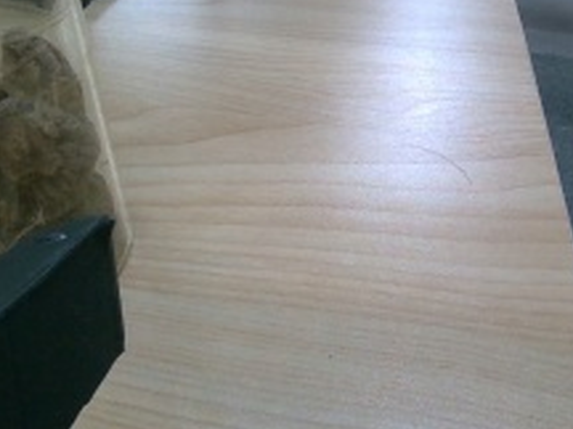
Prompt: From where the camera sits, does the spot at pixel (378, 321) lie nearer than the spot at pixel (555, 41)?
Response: yep

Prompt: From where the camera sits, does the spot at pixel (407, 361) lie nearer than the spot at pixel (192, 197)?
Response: yep

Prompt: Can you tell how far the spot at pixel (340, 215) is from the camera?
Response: 178 mm

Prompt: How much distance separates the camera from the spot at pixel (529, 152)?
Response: 201 mm

